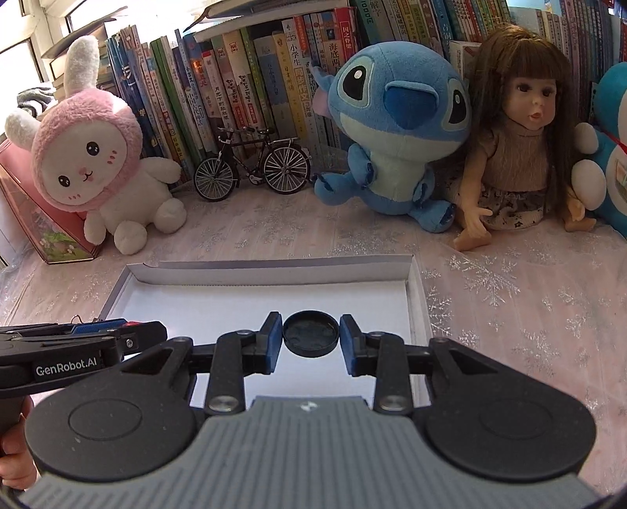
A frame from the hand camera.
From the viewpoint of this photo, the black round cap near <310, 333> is 5.5 in away.
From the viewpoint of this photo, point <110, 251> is 14.6 in away.
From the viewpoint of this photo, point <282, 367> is 8.4 in away.
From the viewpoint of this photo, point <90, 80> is 9.3 in away.
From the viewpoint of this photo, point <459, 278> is 9.5 in away.
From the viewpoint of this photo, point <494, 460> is 1.3 in away.
